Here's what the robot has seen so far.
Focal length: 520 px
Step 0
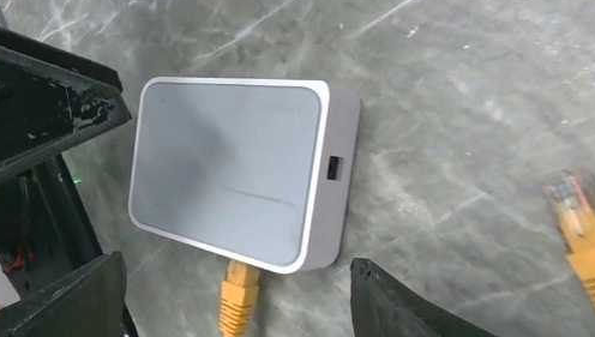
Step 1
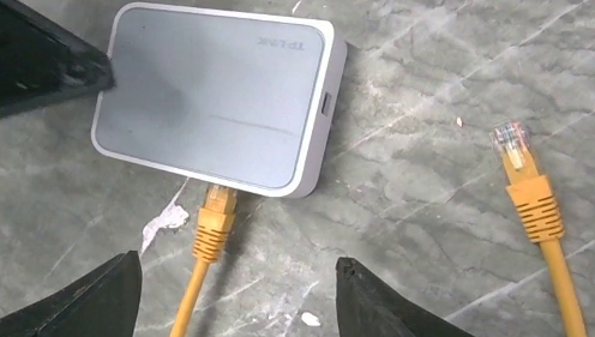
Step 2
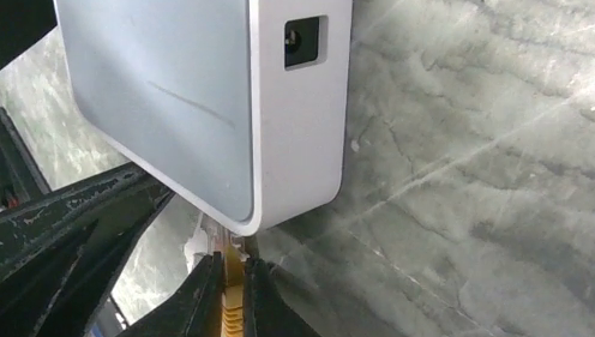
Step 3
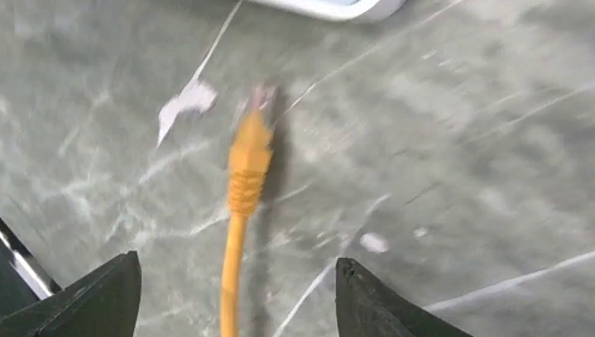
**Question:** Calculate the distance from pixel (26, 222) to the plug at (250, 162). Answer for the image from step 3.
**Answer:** 14.3cm.

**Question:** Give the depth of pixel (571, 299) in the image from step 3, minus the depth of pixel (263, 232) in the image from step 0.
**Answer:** -4.5cm.

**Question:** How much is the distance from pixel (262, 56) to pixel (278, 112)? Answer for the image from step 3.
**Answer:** 1.9cm.

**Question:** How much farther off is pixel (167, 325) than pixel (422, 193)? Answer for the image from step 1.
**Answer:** 3.4cm.

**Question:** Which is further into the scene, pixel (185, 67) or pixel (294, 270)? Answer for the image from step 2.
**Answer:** Pixel (294, 270).

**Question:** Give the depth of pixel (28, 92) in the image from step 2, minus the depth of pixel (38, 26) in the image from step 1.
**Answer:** 14.3cm.

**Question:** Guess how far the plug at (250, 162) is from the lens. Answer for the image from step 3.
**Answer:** 16.8cm.

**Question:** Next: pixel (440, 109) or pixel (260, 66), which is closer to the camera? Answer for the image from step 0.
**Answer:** Pixel (440, 109).

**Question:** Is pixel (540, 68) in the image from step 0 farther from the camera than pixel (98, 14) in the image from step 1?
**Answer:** No.

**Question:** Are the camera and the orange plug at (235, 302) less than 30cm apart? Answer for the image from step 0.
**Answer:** Yes.

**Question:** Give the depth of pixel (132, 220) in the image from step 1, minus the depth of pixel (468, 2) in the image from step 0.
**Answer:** 7.5cm.

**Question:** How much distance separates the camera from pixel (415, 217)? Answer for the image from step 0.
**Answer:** 18.3cm.

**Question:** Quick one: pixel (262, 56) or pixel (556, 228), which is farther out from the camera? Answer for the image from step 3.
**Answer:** Pixel (262, 56).

